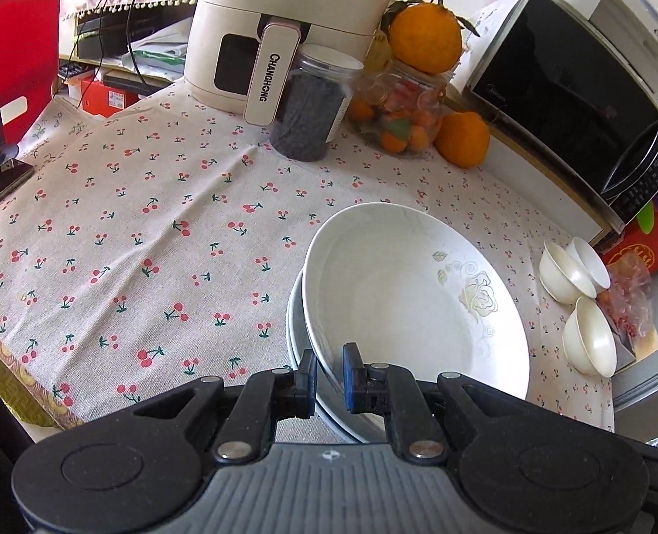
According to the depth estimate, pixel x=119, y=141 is 27 centimetres from the camera.
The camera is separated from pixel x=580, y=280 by 38 centimetres.
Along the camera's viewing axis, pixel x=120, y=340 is 17 centimetres out.
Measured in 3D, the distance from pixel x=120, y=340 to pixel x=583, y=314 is 51 centimetres.
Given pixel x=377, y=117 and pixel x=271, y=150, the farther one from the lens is pixel x=377, y=117.
